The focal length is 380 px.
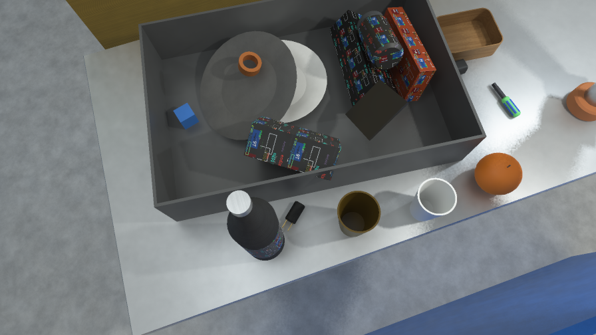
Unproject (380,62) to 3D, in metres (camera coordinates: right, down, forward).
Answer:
(0.156, -0.200, 0.726)

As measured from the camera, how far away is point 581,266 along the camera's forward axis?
1040mm

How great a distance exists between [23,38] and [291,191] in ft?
5.65

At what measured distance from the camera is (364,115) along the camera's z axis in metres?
0.73

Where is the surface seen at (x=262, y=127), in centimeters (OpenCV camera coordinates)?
(-6.3, -7.1, 67.4)

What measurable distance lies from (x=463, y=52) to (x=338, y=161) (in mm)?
373

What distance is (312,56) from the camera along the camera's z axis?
87.1 cm

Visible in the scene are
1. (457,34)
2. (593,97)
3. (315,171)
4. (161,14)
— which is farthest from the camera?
(161,14)

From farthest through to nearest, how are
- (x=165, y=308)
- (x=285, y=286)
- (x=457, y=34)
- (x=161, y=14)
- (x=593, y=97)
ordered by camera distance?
(x=285, y=286) → (x=161, y=14) → (x=457, y=34) → (x=593, y=97) → (x=165, y=308)

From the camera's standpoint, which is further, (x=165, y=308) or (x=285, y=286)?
(x=285, y=286)

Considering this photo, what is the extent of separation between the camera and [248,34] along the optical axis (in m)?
0.82

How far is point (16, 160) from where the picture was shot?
60.78 inches

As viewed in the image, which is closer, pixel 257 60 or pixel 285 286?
pixel 257 60

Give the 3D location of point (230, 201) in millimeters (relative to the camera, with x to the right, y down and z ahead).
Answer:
(-83, 41, 470)

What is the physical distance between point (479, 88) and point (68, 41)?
1.75 meters

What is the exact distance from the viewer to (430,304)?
1312 mm

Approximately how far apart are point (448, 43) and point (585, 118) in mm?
327

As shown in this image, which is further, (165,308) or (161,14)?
(161,14)

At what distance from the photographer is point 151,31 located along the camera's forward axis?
81.3 cm

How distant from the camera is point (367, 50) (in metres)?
0.74

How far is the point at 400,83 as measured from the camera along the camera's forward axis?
0.81m

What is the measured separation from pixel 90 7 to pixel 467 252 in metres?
1.41

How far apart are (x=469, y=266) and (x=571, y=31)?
0.81m
